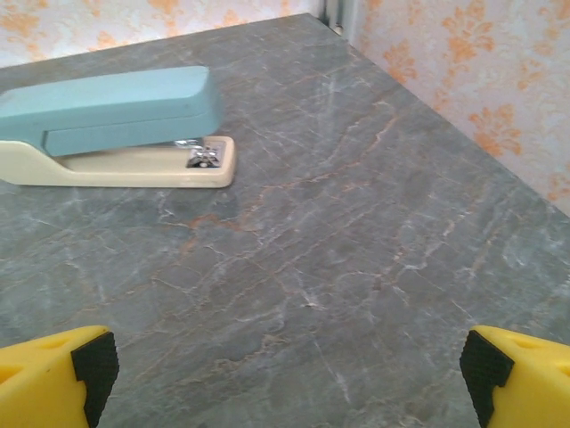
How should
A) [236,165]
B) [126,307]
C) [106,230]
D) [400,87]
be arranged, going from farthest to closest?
[400,87] → [236,165] → [106,230] → [126,307]

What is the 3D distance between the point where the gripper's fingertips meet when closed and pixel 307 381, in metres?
0.068

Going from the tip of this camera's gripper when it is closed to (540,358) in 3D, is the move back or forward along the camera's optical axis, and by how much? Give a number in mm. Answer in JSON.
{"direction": "back", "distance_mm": 23}

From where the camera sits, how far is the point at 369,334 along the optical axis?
16.2cm

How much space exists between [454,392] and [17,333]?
0.654 feet

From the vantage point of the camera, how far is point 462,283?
0.180 metres

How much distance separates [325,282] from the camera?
0.591ft

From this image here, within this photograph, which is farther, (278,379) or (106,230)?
(106,230)

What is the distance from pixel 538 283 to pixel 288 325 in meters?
0.133

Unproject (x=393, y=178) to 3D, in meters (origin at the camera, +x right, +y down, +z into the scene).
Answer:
(0.069, -0.021, 0.231)

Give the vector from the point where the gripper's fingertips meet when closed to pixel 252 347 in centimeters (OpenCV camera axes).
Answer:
(-1.7, 2.7, 6.5)

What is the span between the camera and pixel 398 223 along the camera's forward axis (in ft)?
0.675

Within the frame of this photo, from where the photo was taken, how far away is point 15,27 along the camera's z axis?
339 millimetres

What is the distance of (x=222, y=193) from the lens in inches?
8.72

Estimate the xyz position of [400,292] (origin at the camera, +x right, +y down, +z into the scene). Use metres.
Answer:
(0.057, 0.041, 0.177)

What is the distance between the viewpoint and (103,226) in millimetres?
204

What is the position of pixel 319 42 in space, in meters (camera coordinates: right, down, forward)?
(0.032, -0.177, 0.363)

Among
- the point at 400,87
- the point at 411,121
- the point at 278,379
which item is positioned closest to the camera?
the point at 278,379

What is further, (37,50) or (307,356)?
(37,50)

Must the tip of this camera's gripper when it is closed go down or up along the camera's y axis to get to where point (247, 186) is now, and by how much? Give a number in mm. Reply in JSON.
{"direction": "up", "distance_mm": 51}

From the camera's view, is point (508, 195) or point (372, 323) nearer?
point (372, 323)

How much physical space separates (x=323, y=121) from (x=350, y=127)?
21 mm

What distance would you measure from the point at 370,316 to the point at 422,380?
35 mm

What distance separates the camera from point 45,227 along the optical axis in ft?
0.665

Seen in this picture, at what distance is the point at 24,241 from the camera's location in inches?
7.73

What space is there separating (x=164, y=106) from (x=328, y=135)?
0.405ft

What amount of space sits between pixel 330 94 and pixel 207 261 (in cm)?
18.4
